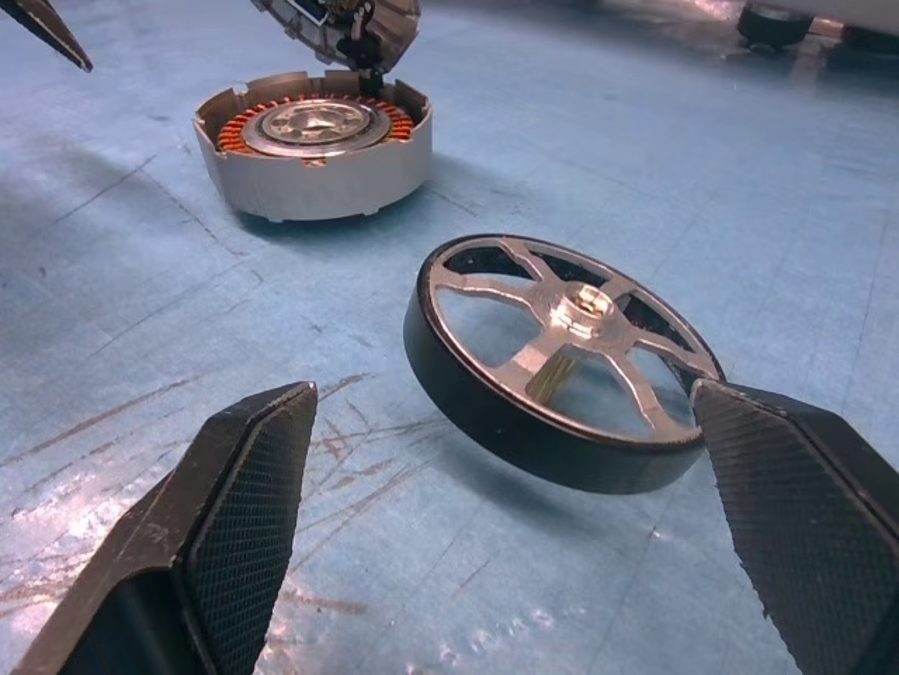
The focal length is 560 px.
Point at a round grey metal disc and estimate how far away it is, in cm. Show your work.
Position in the image: (316, 127)
Edge pixels: (245, 127), (389, 127)
Size in pixels = 389 − 245 = 144 px
Real size ≈ 6.1 cm
Depth = focal length × real size / size in pixels = 560 × 6.1 / 144 = 23.7 cm
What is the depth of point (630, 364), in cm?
13.8
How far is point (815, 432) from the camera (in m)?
0.074
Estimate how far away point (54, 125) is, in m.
0.304
